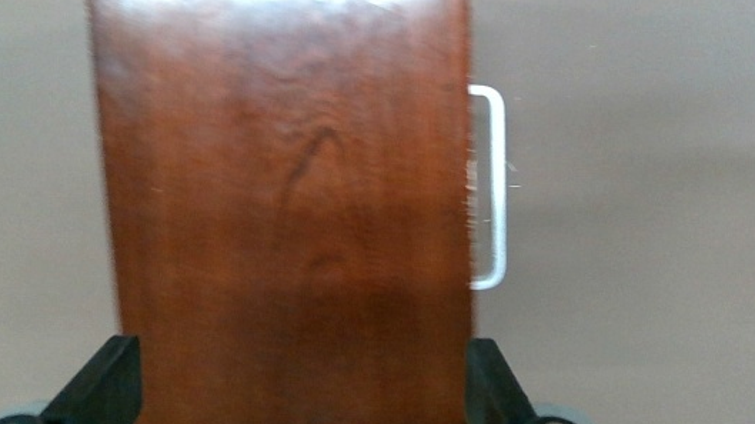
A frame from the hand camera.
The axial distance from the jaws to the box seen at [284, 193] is 9 inches.
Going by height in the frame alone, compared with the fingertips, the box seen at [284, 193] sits higher.
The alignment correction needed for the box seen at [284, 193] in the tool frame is 1 inch left and 0 inches up.
